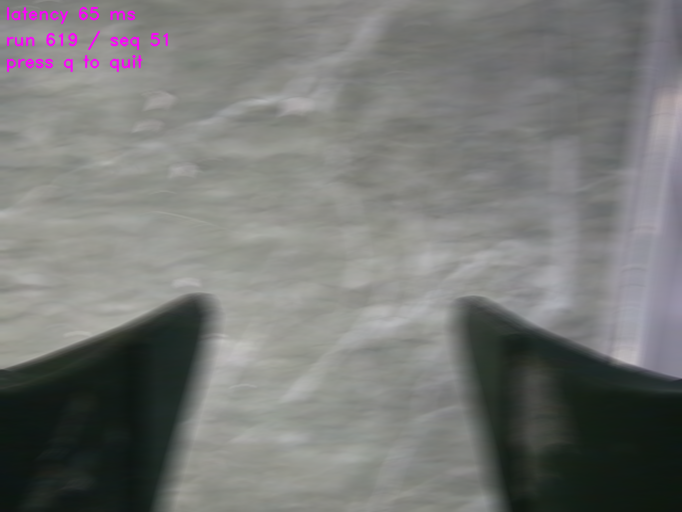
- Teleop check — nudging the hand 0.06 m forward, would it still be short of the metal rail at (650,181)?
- Yes
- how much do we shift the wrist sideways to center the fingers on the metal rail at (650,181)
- Right 0.184 m
